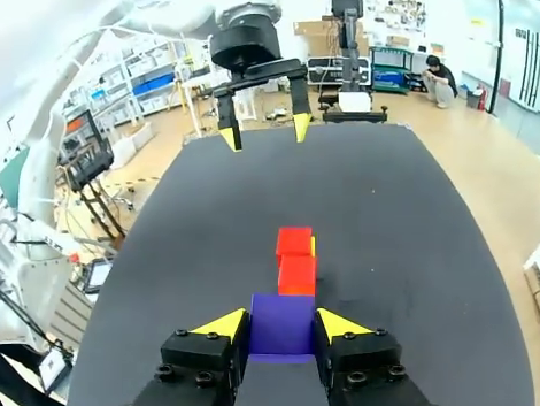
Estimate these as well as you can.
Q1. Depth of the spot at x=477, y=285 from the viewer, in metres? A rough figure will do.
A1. The depth is 0.24 m.

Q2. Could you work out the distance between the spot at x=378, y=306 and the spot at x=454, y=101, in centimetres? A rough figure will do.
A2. Straight line: 457 cm.

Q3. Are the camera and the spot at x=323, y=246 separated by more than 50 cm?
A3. Nope.

